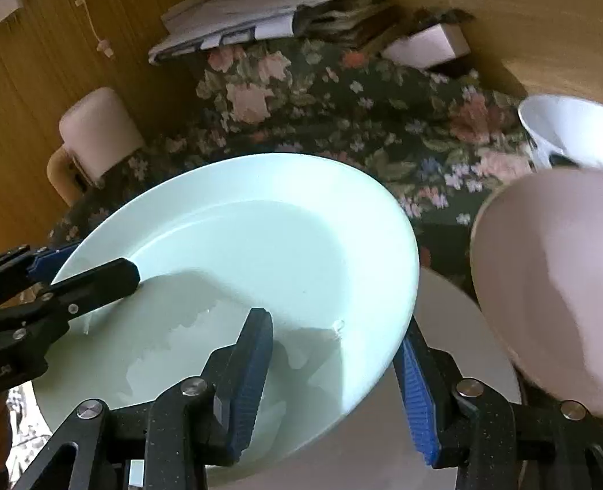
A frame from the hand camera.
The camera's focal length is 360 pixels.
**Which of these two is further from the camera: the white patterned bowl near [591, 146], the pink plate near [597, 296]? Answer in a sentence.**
Between the white patterned bowl near [591, 146] and the pink plate near [597, 296], the object deeper in the scene is the white patterned bowl.

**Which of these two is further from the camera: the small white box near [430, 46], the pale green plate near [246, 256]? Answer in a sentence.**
Between the small white box near [430, 46] and the pale green plate near [246, 256], the object deeper in the scene is the small white box.

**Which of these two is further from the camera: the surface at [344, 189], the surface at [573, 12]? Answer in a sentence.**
Between the surface at [344, 189] and the surface at [573, 12], the object deeper in the scene is the surface at [573, 12].

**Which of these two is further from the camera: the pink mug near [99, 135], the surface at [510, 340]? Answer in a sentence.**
Between the pink mug near [99, 135] and the surface at [510, 340], the object deeper in the scene is the pink mug near [99, 135].

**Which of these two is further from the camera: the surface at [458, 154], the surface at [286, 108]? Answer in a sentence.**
Between the surface at [458, 154] and the surface at [286, 108], the object deeper in the scene is the surface at [286, 108].

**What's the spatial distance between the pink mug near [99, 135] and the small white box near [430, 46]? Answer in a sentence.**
The small white box near [430, 46] lies at a distance from the pink mug near [99, 135] of about 33.9 cm.

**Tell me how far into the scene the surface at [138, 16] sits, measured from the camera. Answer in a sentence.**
The scene depth at the surface at [138, 16] is 35.1 cm.

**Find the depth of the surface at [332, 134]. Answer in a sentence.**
In camera coordinates, the surface at [332, 134] has a depth of 35.5 cm.

